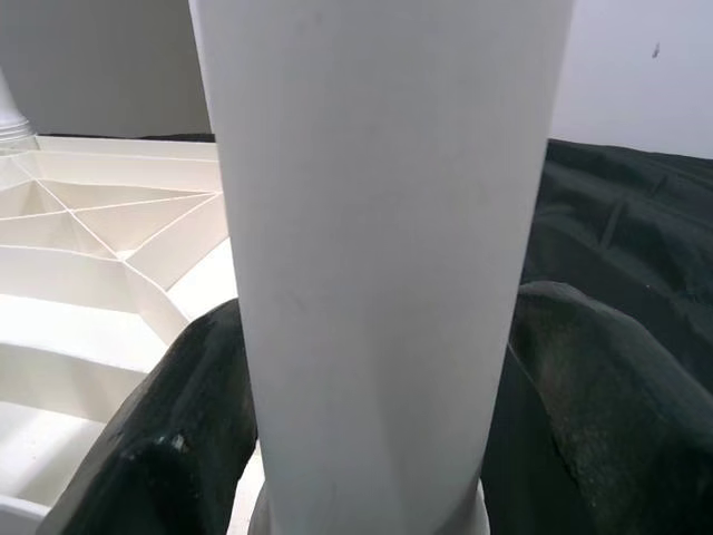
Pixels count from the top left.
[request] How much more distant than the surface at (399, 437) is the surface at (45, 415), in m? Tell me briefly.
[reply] Around 0.112 metres deeper.
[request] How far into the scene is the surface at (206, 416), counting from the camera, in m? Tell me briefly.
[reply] I'd estimate 0.059 metres.
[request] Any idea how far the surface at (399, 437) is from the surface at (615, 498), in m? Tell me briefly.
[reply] Around 0.031 metres, point to point.
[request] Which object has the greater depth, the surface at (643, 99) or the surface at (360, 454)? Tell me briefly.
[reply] The farther one is the surface at (643, 99).
